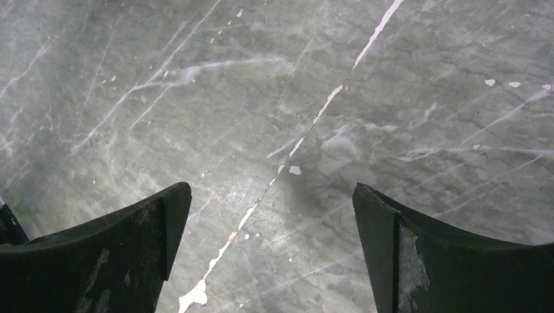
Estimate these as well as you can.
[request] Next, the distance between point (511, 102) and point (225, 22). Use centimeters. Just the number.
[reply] 19.7
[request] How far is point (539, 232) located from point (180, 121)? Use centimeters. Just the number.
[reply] 24.2
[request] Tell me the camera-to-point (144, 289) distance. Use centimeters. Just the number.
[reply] 10.1
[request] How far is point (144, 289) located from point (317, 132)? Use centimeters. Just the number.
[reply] 13.0
